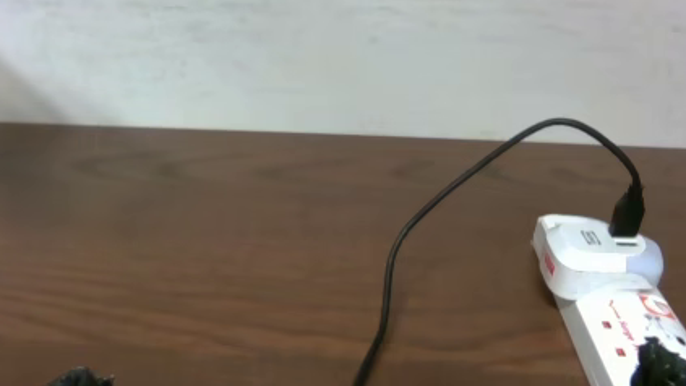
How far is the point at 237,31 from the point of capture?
22.85 inches

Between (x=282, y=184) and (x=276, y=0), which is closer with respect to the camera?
(x=282, y=184)

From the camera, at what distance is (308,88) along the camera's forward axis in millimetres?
603

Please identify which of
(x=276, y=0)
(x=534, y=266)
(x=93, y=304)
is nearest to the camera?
(x=93, y=304)

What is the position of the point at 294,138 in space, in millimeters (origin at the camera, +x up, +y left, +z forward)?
(62, 56, 616)

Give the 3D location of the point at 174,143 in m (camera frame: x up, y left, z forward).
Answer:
(0.055, 0.189, 0.598)

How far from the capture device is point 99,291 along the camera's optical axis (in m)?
0.376

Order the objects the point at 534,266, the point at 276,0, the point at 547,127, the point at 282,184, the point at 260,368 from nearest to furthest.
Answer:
the point at 260,368, the point at 534,266, the point at 282,184, the point at 276,0, the point at 547,127

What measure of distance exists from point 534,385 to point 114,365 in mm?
253

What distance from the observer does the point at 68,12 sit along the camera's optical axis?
0.590 meters

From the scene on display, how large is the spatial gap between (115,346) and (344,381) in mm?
147

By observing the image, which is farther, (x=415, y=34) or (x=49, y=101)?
(x=49, y=101)

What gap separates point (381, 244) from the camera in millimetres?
430

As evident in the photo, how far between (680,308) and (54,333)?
1.403ft

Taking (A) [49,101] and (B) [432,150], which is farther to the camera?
(A) [49,101]

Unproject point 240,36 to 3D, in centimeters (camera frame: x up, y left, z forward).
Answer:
(17.0, 11.1, 58.3)

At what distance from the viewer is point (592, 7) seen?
1.761ft

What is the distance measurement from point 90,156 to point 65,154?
2.8 cm

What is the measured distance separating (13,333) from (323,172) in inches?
11.89

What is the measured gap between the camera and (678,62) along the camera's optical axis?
1.826 ft

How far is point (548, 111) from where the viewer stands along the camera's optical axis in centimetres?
59.3

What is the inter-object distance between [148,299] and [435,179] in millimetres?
294

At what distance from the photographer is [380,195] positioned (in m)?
0.501
